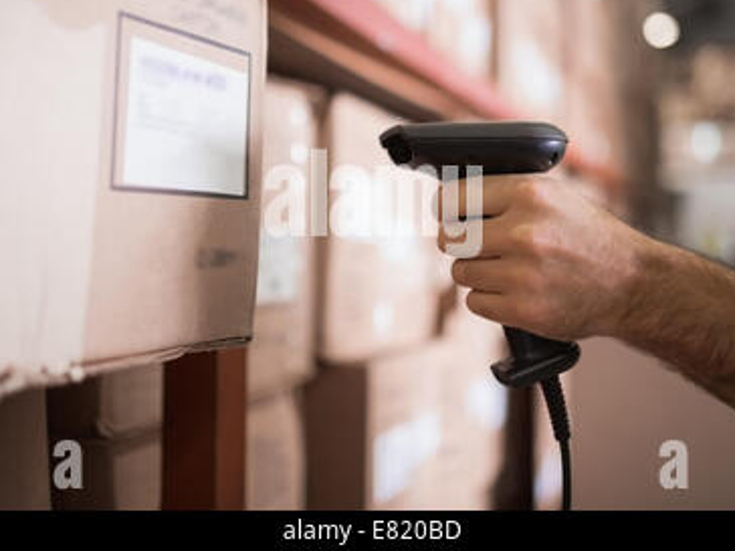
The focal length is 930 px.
The camera sees the barcode scanner at pixel x=497, y=162 at a depth of 26.5 inches.
The estimated distance from the spot at x=138, y=412 to the barcode scanner at pixel x=497, y=162 is 14.4 inches.
The depth of the spot at x=116, y=190 is 22.1 inches.
From the spot at x=116, y=190 to the spot at x=519, y=273 it is 11.2 inches.
